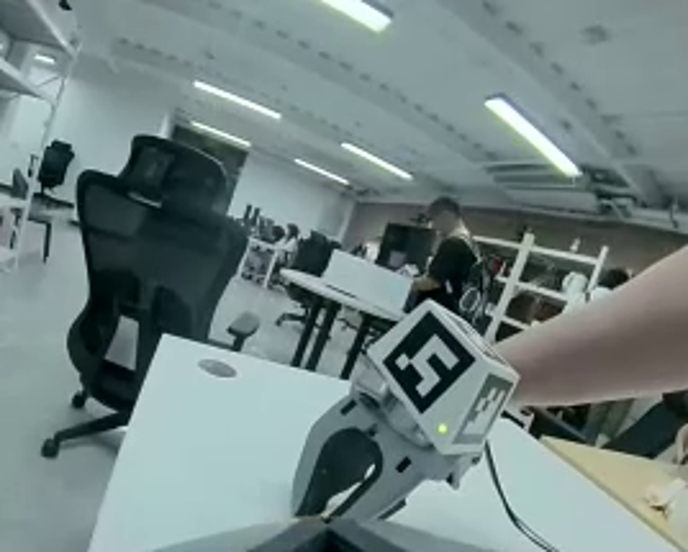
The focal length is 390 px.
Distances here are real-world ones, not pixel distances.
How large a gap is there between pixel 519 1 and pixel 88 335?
2.953 meters

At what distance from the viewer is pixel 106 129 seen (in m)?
5.224

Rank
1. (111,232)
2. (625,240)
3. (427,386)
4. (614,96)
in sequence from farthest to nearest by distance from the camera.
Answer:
(625,240) → (614,96) → (111,232) → (427,386)

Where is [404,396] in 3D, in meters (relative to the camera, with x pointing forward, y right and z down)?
(0.255, 0.042, 0.082)

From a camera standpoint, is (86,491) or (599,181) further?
(599,181)

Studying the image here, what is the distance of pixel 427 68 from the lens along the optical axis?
3466mm

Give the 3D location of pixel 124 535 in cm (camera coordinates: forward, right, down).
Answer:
(19.6, -14.4, 16.7)

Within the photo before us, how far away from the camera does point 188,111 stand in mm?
5520

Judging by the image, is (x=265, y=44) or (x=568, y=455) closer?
(x=568, y=455)

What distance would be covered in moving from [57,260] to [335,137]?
4.020m

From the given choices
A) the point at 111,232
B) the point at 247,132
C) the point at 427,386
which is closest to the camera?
the point at 427,386

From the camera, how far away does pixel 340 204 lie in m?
6.080

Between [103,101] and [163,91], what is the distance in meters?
0.907

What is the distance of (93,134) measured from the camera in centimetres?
515.7

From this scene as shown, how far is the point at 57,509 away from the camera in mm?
867

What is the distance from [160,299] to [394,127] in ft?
15.055

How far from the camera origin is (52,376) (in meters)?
1.548

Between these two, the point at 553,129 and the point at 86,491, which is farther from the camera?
the point at 553,129

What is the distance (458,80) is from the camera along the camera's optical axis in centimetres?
346.3

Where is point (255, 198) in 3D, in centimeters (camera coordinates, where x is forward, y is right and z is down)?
(577.1, -131.8, -118.1)

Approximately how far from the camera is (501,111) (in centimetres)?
294.4

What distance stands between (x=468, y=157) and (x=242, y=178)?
10.427 ft

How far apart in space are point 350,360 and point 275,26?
10.925ft
